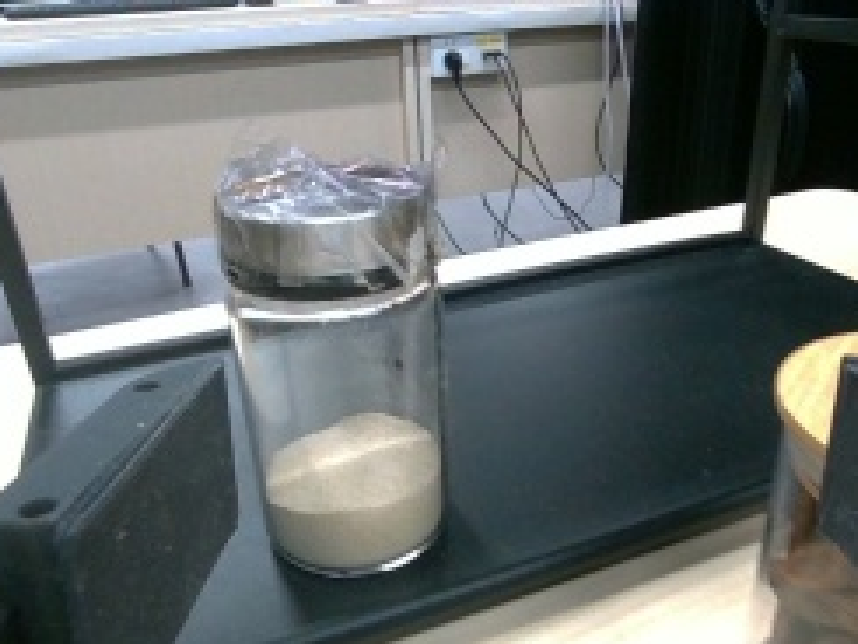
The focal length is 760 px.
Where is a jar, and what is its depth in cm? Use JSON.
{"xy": [323, 225], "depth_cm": 17.1}
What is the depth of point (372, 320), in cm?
18.5
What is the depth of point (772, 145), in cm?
42.9
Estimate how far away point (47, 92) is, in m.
1.325
